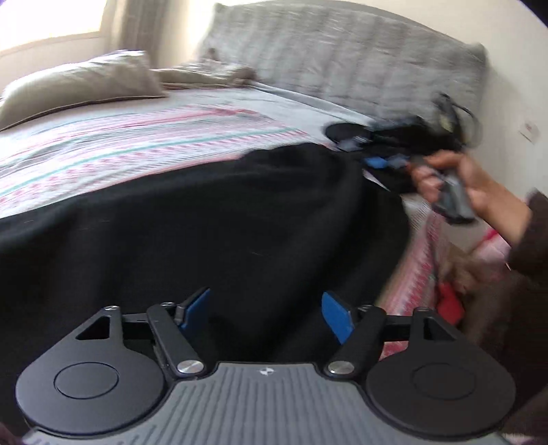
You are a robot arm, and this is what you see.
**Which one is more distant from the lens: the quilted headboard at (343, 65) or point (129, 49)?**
point (129, 49)

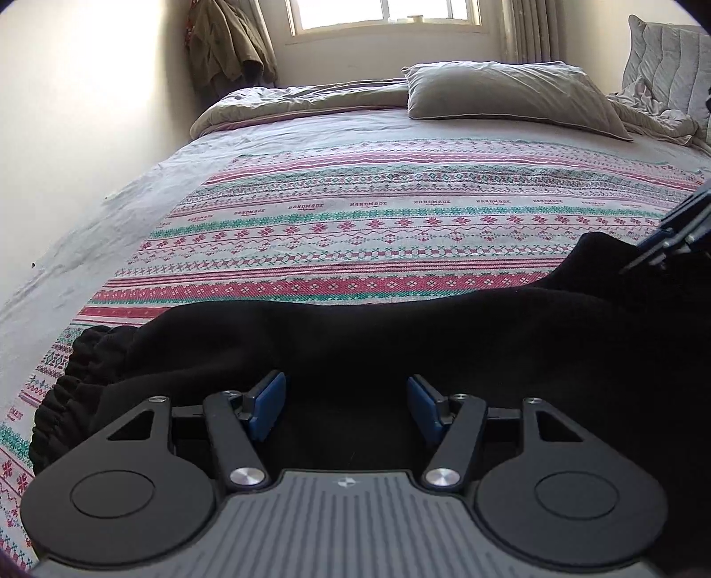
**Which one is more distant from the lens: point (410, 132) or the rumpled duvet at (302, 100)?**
the rumpled duvet at (302, 100)

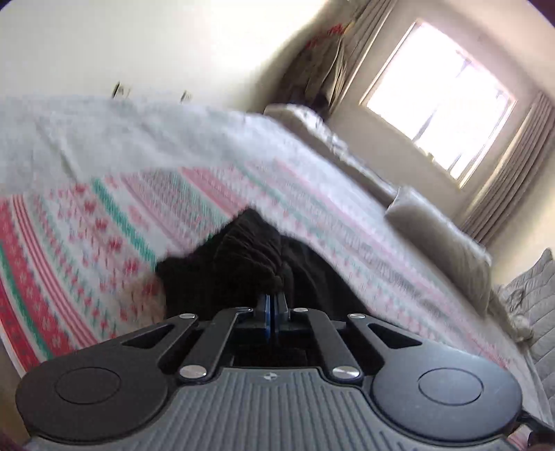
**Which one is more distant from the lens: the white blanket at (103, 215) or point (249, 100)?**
point (249, 100)

